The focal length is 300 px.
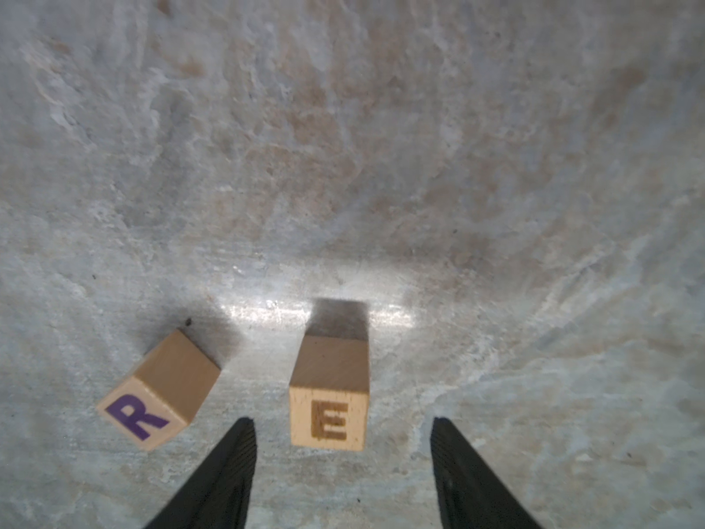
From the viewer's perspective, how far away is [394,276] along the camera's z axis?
122 millimetres

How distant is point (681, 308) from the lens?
12.0 centimetres

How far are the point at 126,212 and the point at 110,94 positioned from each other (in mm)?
40

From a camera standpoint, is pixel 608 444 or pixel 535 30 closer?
pixel 535 30

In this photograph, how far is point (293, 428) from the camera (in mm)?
117

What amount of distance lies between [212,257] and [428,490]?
0.167 m

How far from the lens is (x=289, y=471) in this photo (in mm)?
171

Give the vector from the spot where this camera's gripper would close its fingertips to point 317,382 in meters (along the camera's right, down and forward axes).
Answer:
(-0.012, -0.009, 0.017)

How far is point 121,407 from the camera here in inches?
4.63

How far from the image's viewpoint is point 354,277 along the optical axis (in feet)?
0.406

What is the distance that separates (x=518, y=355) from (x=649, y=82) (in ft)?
0.329

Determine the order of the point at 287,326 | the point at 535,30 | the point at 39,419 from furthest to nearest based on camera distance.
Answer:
the point at 39,419 → the point at 287,326 → the point at 535,30

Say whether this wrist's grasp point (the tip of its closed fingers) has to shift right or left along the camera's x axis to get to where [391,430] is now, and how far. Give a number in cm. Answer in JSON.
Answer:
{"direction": "right", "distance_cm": 2.1}

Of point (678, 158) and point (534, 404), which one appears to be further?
point (534, 404)

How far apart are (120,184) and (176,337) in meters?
0.064

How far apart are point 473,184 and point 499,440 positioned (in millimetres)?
123

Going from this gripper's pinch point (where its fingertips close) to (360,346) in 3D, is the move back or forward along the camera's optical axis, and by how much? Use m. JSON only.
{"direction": "forward", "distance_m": 0.034}

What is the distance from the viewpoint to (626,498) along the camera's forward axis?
161 mm

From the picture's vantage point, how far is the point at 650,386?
5.29 inches

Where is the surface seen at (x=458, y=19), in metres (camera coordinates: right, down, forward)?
(0.032, -0.069, 0.090)

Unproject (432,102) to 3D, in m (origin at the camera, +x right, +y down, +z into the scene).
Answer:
(0.027, -0.050, 0.099)

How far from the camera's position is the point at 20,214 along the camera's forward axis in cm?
12.2

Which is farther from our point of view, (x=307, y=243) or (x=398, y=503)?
(x=398, y=503)

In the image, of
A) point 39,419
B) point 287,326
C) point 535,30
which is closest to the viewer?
point 535,30

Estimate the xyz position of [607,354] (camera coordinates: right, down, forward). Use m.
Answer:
(0.110, 0.036, 0.130)

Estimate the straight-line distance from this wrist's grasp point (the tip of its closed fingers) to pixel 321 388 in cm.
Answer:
2.0

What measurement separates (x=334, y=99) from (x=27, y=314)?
0.174 metres
